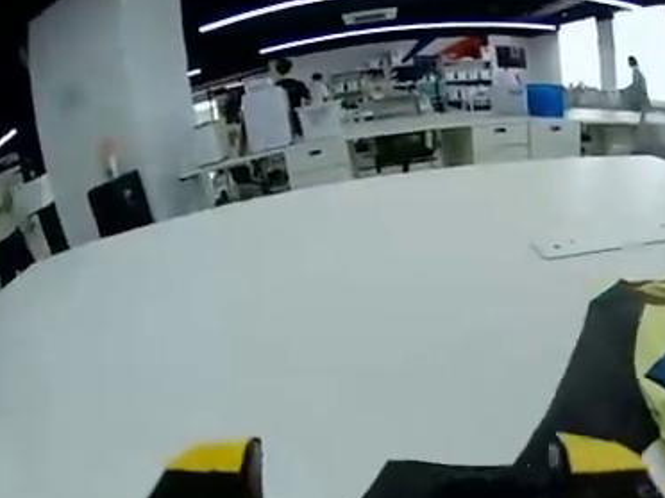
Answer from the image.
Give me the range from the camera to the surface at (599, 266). 39.2 cm
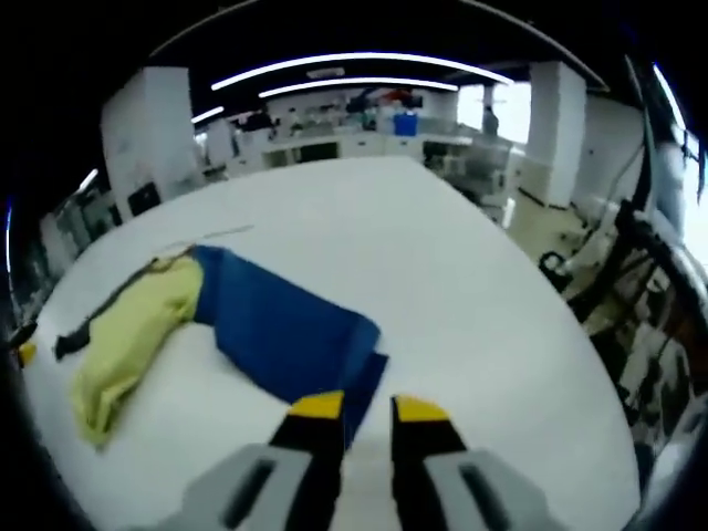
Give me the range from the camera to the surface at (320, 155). 283.7 cm
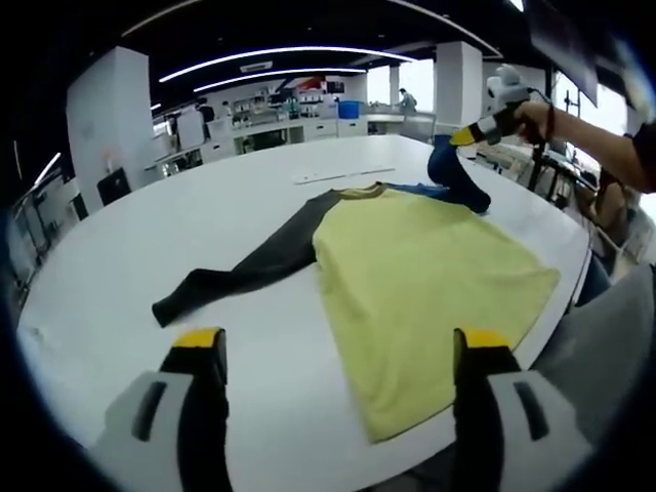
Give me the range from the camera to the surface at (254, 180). 59.4 cm
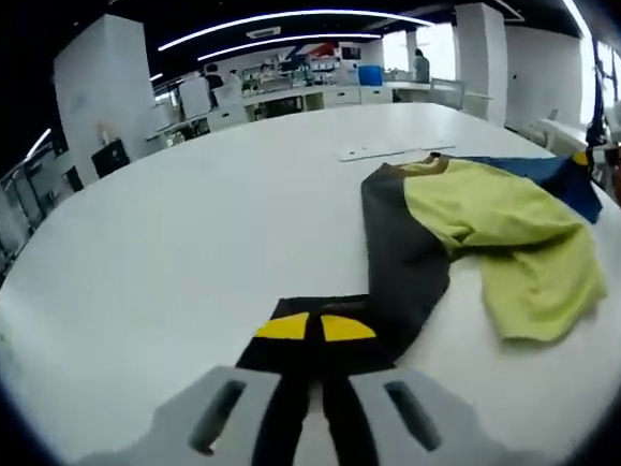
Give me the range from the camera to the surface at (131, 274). 23.0 cm
